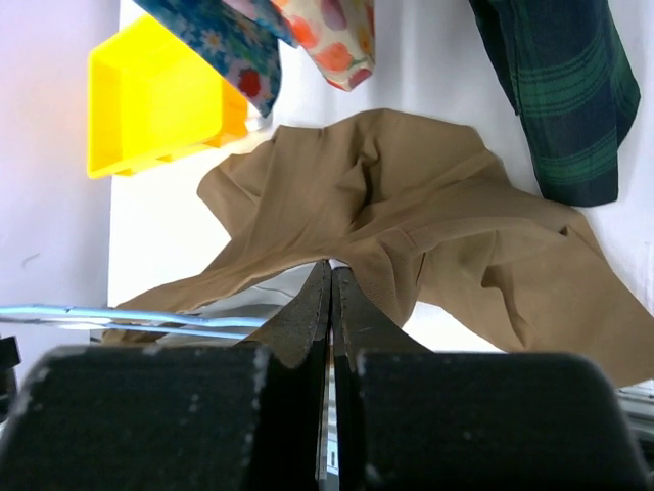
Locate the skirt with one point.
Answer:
(429,205)

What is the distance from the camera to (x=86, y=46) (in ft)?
2.71

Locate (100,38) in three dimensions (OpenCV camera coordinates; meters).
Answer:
(-0.501, -0.463, 0.851)

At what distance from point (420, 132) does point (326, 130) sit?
11.5 cm

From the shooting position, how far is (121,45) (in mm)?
706

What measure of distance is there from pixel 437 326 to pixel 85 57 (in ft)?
2.93

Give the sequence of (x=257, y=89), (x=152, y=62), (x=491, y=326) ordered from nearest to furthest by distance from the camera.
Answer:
(x=257, y=89), (x=491, y=326), (x=152, y=62)

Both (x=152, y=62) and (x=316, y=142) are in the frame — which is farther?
(x=152, y=62)

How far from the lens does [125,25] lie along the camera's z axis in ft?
2.83

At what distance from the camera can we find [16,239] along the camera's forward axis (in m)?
0.71

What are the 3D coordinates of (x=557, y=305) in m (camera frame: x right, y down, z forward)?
(0.199, 0.047, 0.347)

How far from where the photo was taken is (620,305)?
0.33m

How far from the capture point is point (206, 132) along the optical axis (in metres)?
0.57

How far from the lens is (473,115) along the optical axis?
433 millimetres

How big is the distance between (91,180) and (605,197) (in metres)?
0.89

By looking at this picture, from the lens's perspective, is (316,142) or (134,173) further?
(134,173)

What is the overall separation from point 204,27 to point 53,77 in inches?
29.58

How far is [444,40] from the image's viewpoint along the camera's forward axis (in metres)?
0.46
